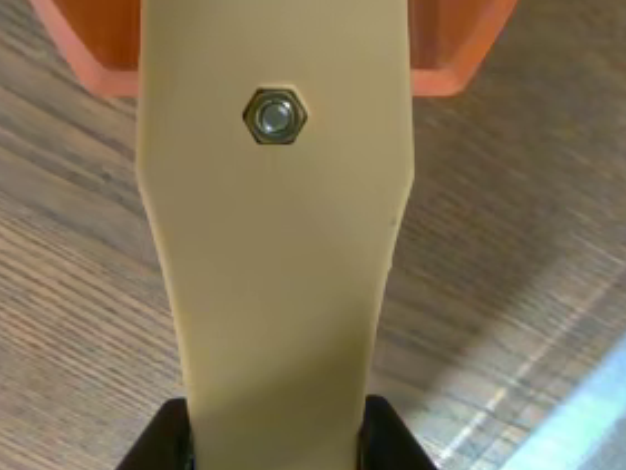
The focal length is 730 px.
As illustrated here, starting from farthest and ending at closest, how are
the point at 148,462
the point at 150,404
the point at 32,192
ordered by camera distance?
the point at 150,404 > the point at 32,192 > the point at 148,462

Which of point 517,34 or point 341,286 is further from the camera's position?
point 517,34

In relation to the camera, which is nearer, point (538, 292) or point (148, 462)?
point (148, 462)

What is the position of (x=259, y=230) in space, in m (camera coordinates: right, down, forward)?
(-0.006, -0.001, 0.079)

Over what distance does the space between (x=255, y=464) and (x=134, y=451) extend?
0.015m

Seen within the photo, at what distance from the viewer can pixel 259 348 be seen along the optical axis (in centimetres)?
8.2

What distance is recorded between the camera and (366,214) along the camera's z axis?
0.079m

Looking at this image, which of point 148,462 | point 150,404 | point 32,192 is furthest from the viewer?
point 150,404

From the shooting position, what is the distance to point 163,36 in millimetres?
75

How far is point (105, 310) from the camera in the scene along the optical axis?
16.8 centimetres

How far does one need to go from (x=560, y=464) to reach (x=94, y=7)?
0.564 feet

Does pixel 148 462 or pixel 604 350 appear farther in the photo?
pixel 604 350

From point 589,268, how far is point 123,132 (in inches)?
4.52

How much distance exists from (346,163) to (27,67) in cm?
9.8

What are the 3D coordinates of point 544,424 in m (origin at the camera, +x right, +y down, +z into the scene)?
(0.060, 0.049, 0.193)

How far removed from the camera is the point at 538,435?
19.5 centimetres

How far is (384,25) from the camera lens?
7.6 cm

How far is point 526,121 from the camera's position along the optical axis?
0.164 meters

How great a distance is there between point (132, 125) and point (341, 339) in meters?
0.091

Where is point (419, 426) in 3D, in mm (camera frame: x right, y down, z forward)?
(27, 48, 189)

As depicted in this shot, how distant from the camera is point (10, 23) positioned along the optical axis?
144 mm

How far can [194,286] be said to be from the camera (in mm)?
80

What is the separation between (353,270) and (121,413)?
117 mm
